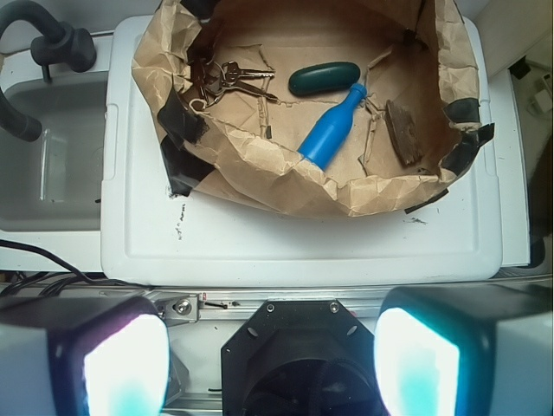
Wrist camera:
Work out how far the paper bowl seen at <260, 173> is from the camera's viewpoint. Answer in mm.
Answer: 191 mm
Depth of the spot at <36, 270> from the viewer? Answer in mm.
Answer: 302 mm
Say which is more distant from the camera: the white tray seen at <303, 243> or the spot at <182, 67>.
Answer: the white tray seen at <303, 243>
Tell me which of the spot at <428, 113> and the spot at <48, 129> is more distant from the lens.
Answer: the spot at <48, 129>
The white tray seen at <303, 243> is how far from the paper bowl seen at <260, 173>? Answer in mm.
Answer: 116 mm
